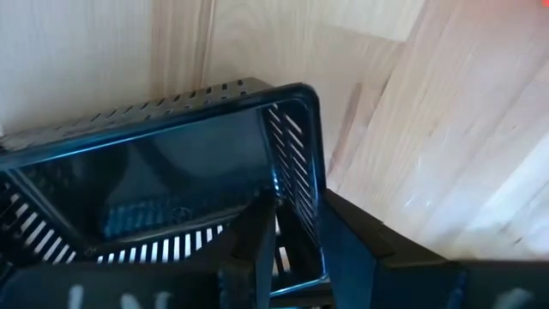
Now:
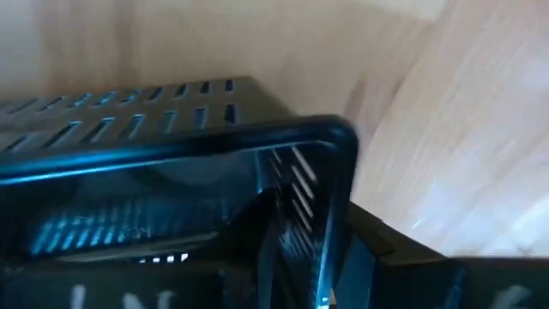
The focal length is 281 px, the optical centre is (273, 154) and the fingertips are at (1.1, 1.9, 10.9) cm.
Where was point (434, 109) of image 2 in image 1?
[410, 107]
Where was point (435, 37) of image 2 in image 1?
[406, 52]
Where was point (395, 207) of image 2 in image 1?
[389, 185]
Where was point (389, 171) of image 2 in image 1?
[381, 155]
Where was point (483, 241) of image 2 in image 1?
[467, 217]
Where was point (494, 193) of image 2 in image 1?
[469, 173]
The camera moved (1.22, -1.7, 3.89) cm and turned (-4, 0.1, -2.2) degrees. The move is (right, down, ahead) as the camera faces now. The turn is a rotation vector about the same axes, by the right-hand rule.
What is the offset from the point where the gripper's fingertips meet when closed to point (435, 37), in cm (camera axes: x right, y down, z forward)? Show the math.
Match in image 1: (406, 52)
Lens distortion: small
With the camera's turn undone = (406, 52) rotated by (4, -0.1, 2.2) degrees = (413, 35)
Shift in x = 413 - 435 = -22 px
Pixels from centre = 413 - 273 = 140 px
Depth = (focal length * move right - pixels from centre * move ahead) / shift = (281 * 1.22 - 140 * 3.89) / (-22) = (342.82 - 544.6) / (-22) = -201.78 / (-22) = 9.2 cm
Right of the camera = (x - centre x) * depth / focal length = (435 - 273) * 9.2 / 281 = 5.3 cm
Down from the camera = (y - centre y) * depth / focal length = (37 - 154) * 9.2 / 281 = -3.8 cm
Offset = (right, down, depth) - fingertips = (5.3, -3.8, 9.2) - (1.1, 1.9, 10.9) = (4.2, -5.7, -1.7) cm
Between the fingers? no
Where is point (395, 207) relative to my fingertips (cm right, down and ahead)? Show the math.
Match in image 1: (389, 185)
Lens distortion: small
With the camera's turn undone = (389, 185) rotated by (4, -0.1, 2.2) degrees = (387, 170)
Shift in y = 170 - 207 = -37 px
Pixels from centre = 170 - 154 = 16 px
Depth = (focal length * move down - pixels from centre * move ahead) / shift = (281 * (-1.7) - 16 * 3.89) / (-37) = (-477.7 - 62.24) / (-37) = -539.94 / (-37) = 14.6 cm
Right of the camera = (x - centre x) * depth / focal length = (395 - 273) * 14.6 / 281 = 6.3 cm
Down from the camera = (y - centre y) * depth / focal length = (207 - 154) * 14.6 / 281 = 2.8 cm
Offset = (right, down, depth) - fingertips = (6.3, 2.8, 14.6) - (1.1, 1.9, 10.9) = (5.2, 0.9, 3.7) cm
Between the fingers? no
